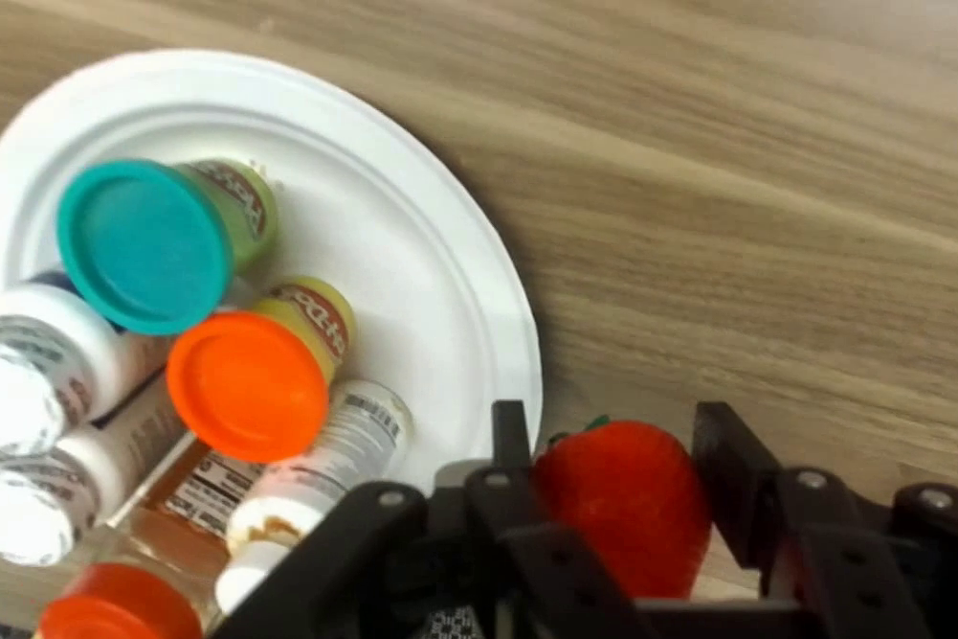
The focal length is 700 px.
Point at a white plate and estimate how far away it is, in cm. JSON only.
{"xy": [415, 249], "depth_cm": 24.4}
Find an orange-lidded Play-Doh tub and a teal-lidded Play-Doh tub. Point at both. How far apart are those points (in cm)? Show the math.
Orange-lidded Play-Doh tub: pixel (249, 389), depth ≈ 21.6 cm
Teal-lidded Play-Doh tub: pixel (144, 247), depth ≈ 20.3 cm
Gap in the image plane ≈ 4.9 cm
Depth gap = 21.6 − 20.3 = 1.3 cm
Straight-line distance = √(gap in the image plane² + depth gap²) = √(4.9² + 1.3²) = 5.1 cm
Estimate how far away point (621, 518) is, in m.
0.143
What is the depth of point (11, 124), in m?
0.251
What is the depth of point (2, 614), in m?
0.389
